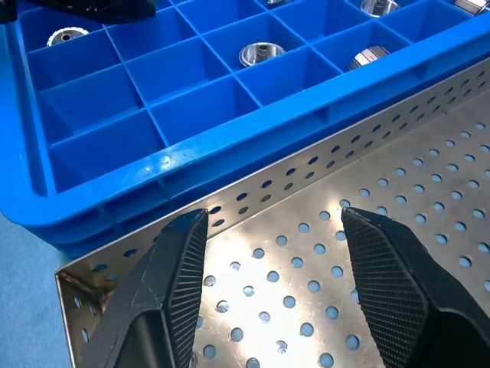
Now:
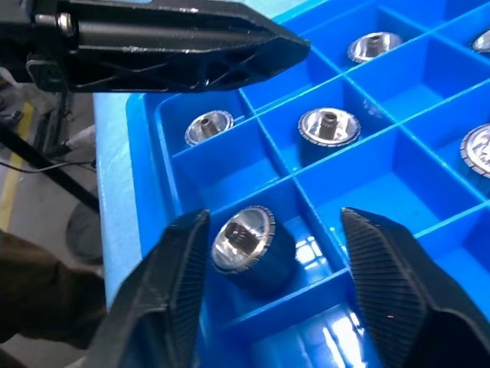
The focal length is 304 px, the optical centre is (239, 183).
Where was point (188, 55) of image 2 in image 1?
out of view
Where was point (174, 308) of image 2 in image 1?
on the gripper
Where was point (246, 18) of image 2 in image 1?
out of view
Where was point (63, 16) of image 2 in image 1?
out of view
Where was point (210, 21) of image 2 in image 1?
out of view
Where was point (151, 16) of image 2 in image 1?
out of view
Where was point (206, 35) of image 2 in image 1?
out of view
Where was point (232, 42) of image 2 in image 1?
out of view
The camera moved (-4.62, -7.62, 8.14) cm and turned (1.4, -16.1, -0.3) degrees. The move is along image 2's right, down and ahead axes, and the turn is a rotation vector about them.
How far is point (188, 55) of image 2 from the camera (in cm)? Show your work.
In image 1: out of view, so can't triangulate
Depth by eye ≈ 8.8 cm
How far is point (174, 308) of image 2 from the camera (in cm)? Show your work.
In image 1: it moves with the camera, so can't triangulate
Depth by eye ≈ 6.2 cm
